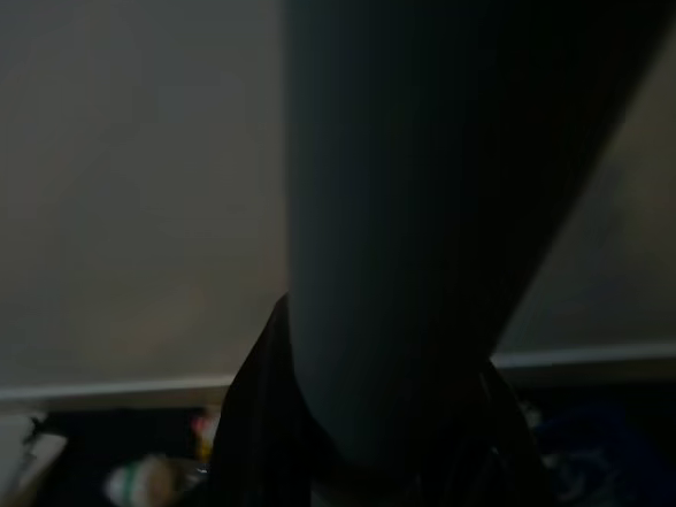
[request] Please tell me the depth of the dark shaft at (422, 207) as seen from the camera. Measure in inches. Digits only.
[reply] 2
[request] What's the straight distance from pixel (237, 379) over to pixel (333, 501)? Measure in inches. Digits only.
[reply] 1
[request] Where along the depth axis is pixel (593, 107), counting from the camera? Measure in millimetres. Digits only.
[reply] 43
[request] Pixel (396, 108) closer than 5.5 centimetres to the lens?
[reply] yes
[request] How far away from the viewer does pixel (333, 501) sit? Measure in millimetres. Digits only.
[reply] 76
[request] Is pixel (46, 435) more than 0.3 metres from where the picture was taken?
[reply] yes
